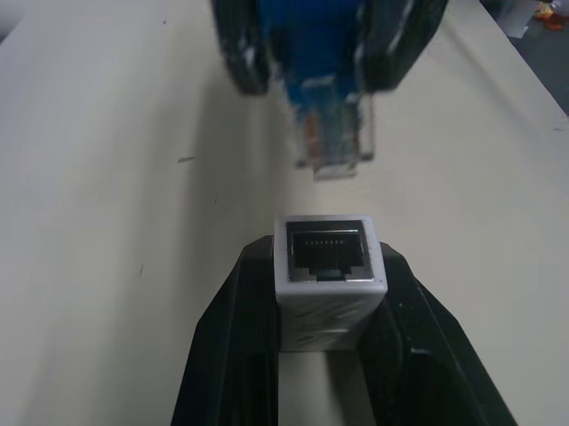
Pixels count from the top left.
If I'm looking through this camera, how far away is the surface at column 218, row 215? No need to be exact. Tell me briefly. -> 116 millimeters or so.
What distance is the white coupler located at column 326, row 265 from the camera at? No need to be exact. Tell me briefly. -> Around 68 millimeters.
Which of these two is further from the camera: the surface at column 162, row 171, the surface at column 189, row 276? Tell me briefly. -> It's the surface at column 162, row 171.
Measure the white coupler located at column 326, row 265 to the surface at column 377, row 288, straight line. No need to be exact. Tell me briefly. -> About 10 millimeters, straight-line.
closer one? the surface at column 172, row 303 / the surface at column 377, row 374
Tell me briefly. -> the surface at column 377, row 374
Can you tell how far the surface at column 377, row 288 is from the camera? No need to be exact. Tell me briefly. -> It's roughly 66 millimeters from the lens.
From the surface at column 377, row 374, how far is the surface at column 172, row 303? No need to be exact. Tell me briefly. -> Straight line: 57 millimeters.
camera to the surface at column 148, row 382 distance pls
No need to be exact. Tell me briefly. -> The camera is 85 millimeters from the surface at column 148, row 382.
